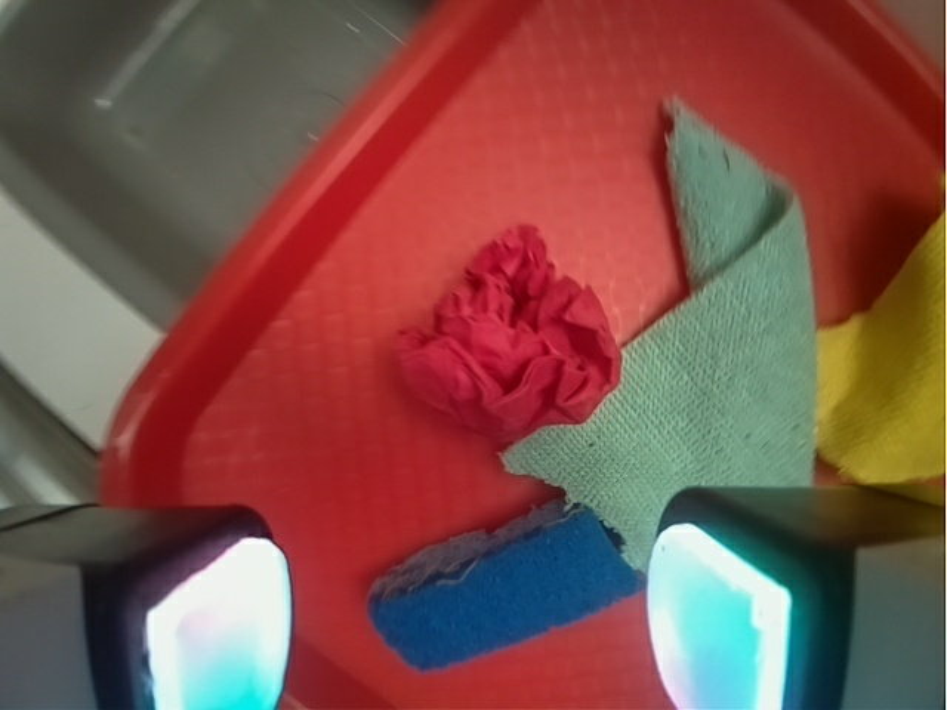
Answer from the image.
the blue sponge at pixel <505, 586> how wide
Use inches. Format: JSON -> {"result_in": 1.3}
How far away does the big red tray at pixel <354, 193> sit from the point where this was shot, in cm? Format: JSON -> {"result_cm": 15.2}
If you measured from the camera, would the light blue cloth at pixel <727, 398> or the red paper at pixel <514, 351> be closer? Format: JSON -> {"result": "red paper"}
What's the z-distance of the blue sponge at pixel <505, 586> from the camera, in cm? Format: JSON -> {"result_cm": 13.9}
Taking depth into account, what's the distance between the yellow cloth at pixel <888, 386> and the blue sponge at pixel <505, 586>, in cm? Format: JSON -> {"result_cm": 13.4}
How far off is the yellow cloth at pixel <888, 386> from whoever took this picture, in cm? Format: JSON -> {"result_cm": 14.1}
